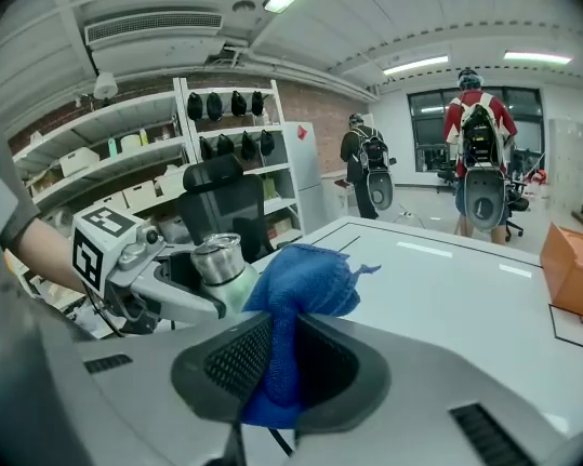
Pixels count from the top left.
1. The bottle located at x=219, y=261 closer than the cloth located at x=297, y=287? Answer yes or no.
no
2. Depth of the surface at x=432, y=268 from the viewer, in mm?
It's roughly 233 mm from the lens.
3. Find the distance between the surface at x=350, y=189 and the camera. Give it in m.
I'd say 2.46 m.
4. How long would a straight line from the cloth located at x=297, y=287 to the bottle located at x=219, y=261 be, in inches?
My estimate is 3 in.
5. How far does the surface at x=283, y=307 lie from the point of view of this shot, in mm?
That's 96 mm.
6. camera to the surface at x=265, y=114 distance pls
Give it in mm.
Close to 1522 mm.
